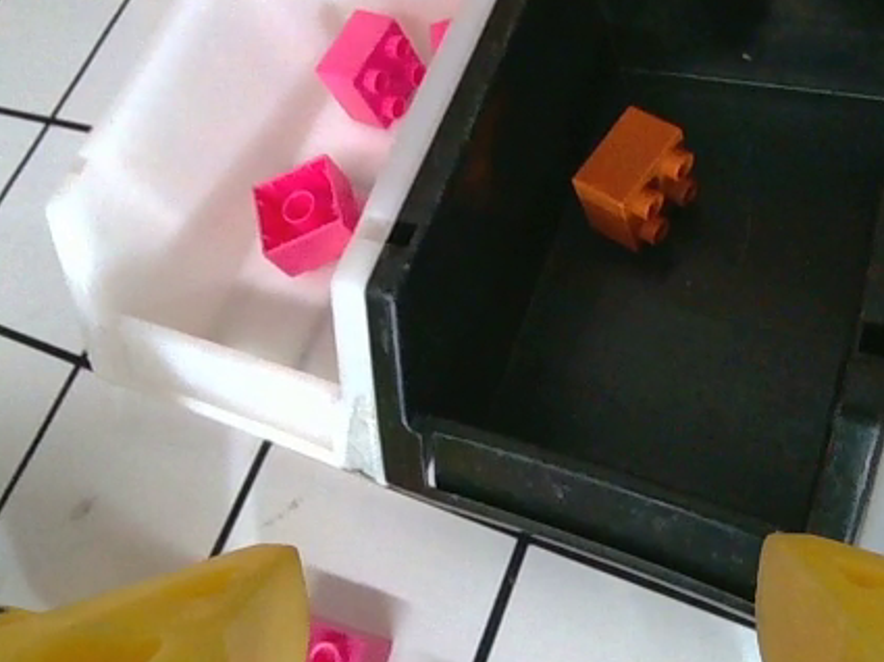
Which is narrower in reality: the black container at (672, 402) or the pink lego at (304, 205)?
pink lego
If the robot picked up the pink lego at (304, 205), which horizontal direction would it need to carry it to reach the black container at (672, 402)?
right
Which way across the photo must the pink lego at (304, 205) be dragged so that it reaches the orange lego at (637, 173)? Answer right or left.
right
The black container at (672, 402) is the goal: which vertical direction on screen gets the pink lego at (304, 205) there?
down
I'm curious, is the orange lego at (637, 173) wider than 7 cm?
no
which way does the black container at (672, 402) move in the image to get to the orange lego at (637, 173), up or down?
up
